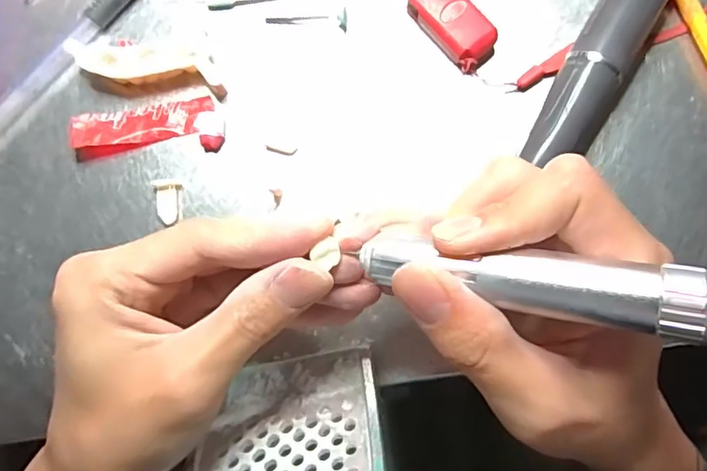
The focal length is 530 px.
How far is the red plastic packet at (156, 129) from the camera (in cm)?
24.4
